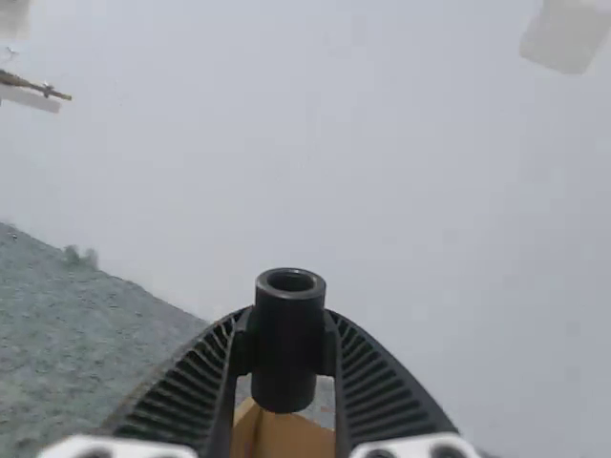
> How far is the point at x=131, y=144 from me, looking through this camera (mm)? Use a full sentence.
Seen from the camera, the point at x=131, y=144 lies at a depth of 481 millimeters.
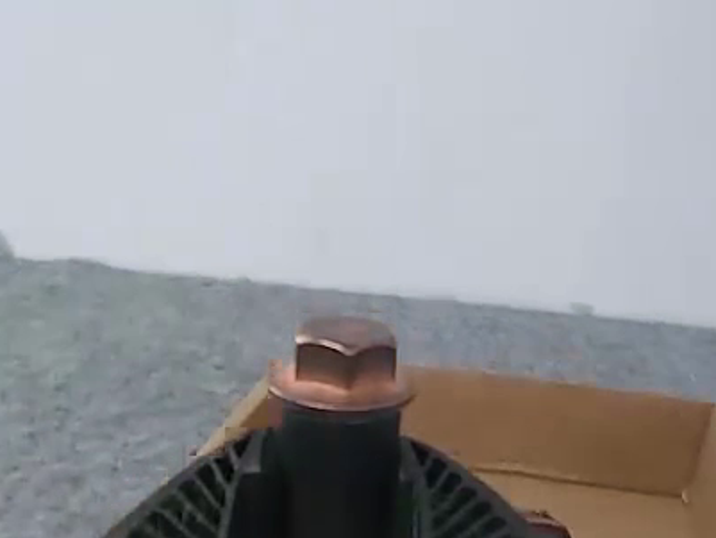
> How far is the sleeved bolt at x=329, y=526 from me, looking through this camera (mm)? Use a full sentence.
Seen from the camera, the sleeved bolt at x=329, y=526 lies at a depth of 112 millimeters.
